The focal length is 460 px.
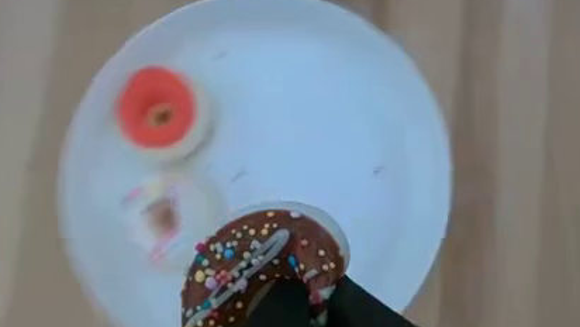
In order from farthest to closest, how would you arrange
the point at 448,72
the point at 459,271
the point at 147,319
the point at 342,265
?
the point at 448,72 → the point at 459,271 → the point at 147,319 → the point at 342,265

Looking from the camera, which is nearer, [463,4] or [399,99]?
[399,99]

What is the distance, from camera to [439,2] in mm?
272

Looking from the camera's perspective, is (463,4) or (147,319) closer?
(147,319)

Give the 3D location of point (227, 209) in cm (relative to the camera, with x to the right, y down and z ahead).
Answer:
(-3.4, 2.5, 24.2)

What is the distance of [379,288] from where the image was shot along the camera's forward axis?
22.1cm

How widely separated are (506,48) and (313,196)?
13.6cm

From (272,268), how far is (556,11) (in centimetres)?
25.4

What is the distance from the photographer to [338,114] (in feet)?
0.828

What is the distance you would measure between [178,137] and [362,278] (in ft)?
0.391

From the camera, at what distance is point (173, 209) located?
0.233 meters

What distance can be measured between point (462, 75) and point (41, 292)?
0.872 ft

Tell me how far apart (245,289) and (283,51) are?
0.189m

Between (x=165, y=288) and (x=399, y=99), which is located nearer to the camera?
(x=165, y=288)

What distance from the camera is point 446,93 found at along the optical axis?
0.260 m

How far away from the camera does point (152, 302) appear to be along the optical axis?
0.725 ft

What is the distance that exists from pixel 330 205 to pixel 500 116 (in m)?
0.105

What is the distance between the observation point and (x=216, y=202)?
0.796ft

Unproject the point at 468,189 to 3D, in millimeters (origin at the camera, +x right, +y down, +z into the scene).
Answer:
(94, 14, 248)

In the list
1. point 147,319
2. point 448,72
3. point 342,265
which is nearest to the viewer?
point 342,265

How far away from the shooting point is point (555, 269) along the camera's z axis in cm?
23.7

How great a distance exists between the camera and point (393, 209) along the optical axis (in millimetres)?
234

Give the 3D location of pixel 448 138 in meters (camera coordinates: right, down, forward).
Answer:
(0.085, -0.013, 0.254)
